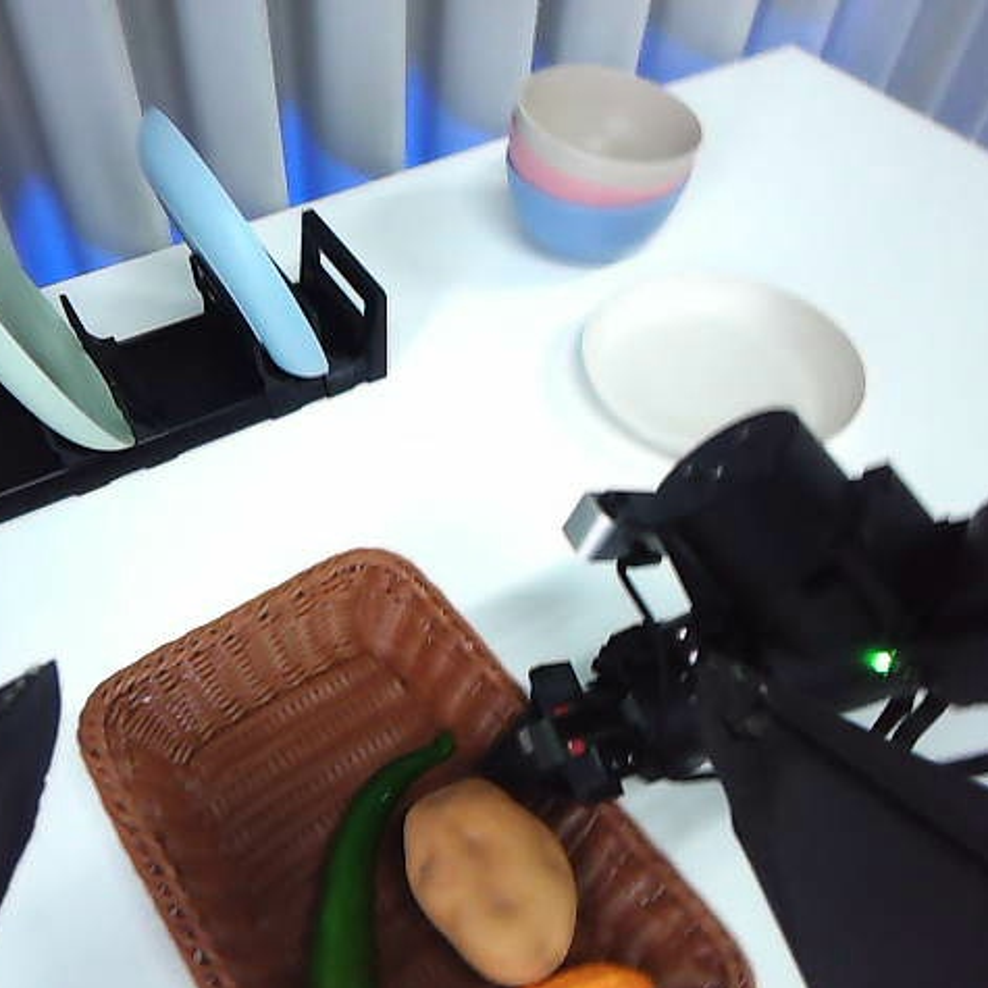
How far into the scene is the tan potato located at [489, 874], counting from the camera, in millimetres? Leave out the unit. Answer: 400
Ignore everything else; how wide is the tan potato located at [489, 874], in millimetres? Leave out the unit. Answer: 88
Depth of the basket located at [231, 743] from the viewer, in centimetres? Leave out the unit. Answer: 52.2
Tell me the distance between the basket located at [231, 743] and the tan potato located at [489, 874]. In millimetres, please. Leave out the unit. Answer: 179
